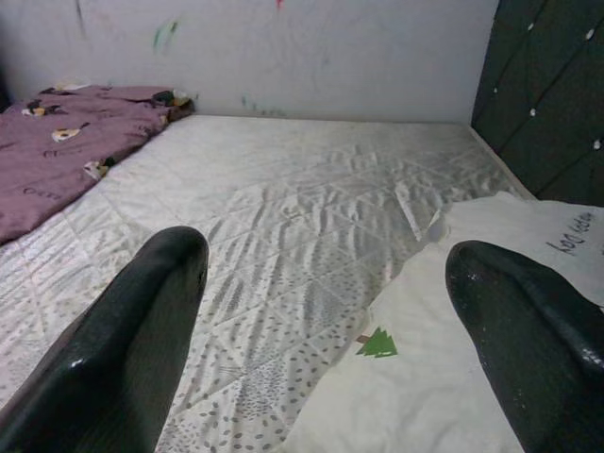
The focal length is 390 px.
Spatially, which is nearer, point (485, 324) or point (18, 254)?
point (485, 324)

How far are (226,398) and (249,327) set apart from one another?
0.117 metres

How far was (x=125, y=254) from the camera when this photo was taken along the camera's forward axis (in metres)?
0.713

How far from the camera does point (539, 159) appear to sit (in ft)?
2.897

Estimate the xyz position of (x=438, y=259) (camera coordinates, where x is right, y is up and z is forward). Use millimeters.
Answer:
(165, -40, 474)

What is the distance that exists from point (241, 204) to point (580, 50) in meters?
0.767

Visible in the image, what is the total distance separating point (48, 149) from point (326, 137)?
32.04 inches

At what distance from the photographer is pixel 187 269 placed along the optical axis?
0.284ft

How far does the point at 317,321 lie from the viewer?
576 mm

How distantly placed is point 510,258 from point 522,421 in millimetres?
33

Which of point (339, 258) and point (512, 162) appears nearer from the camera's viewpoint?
point (339, 258)

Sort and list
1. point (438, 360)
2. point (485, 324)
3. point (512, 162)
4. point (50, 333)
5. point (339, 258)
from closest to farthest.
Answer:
1. point (485, 324)
2. point (438, 360)
3. point (50, 333)
4. point (339, 258)
5. point (512, 162)

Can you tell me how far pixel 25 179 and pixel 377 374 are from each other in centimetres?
97.4

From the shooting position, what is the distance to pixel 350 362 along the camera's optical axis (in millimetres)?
385

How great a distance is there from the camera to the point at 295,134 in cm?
127.3

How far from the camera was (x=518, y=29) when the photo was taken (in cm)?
101.4

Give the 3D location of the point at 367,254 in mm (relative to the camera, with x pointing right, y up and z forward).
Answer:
(118, -52, 719)

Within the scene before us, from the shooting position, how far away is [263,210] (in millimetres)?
849

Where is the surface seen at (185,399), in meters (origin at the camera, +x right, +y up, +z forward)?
(-0.144, -0.210, 0.465)

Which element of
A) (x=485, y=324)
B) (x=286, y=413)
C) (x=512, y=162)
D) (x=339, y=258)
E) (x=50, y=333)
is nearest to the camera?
(x=485, y=324)

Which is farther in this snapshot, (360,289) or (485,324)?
(360,289)

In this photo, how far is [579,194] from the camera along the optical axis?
741 millimetres

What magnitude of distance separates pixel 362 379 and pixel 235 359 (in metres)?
0.218
